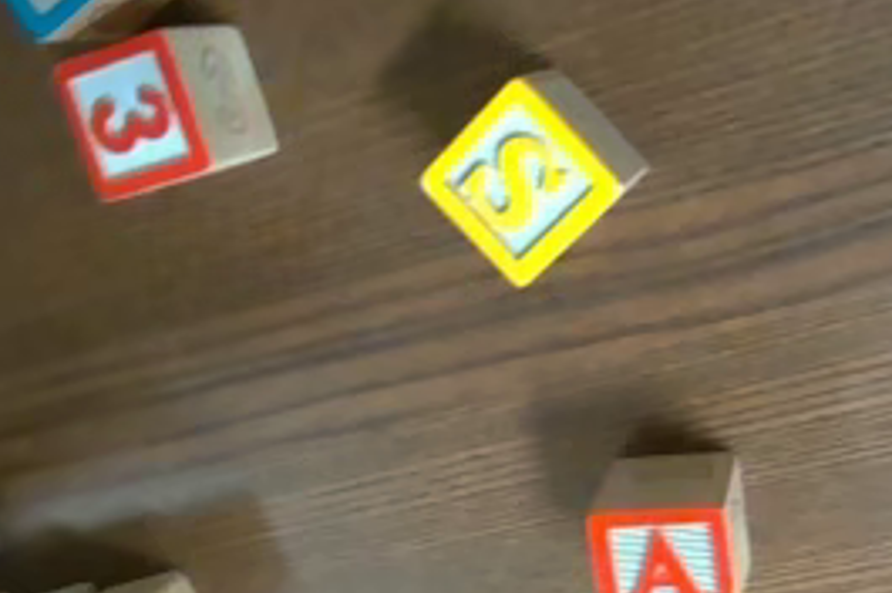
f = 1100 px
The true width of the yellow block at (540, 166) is 3.7 cm.
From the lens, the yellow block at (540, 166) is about 21.5 cm away.
